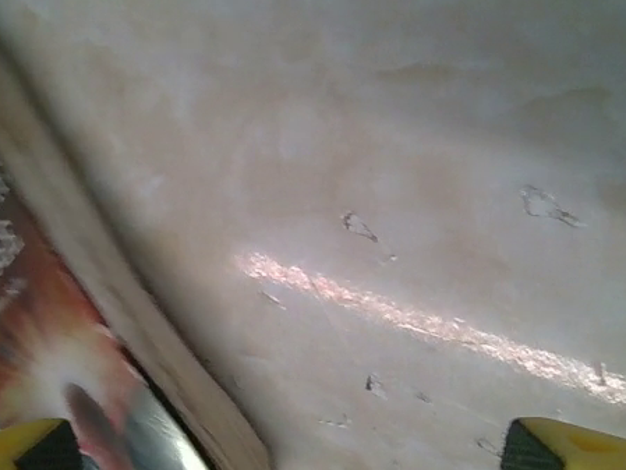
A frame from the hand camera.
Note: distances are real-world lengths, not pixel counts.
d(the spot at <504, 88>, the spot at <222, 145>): 0.088m
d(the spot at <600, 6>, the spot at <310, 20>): 0.074m
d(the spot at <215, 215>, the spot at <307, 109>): 0.051m
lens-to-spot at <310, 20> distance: 0.158m
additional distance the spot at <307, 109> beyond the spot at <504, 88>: 0.023m
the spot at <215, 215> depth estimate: 0.189m
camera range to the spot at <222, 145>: 0.181m
